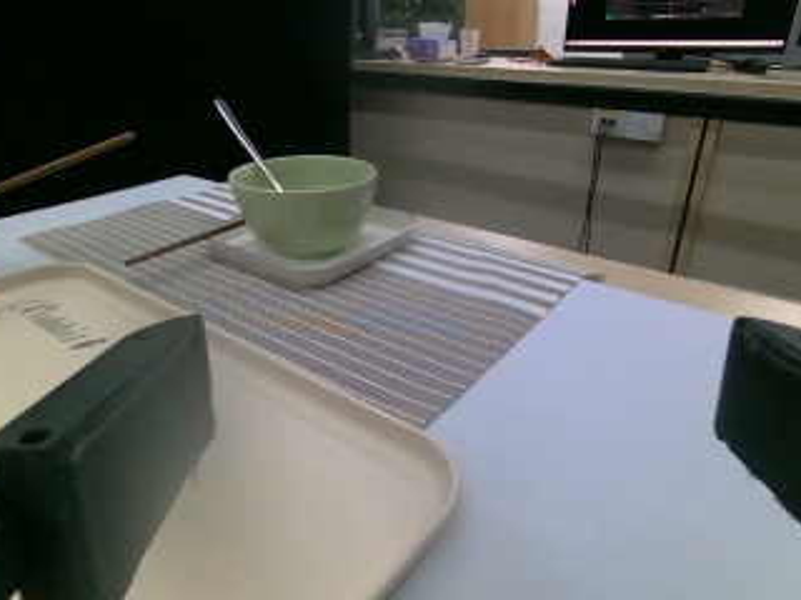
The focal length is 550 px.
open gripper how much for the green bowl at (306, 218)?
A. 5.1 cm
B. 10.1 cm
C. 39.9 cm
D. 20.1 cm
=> B
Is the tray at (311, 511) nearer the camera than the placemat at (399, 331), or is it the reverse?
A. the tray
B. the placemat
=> A
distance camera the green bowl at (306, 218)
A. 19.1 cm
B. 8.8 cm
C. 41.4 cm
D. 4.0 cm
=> C
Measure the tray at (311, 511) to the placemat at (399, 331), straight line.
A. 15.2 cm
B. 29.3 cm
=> A
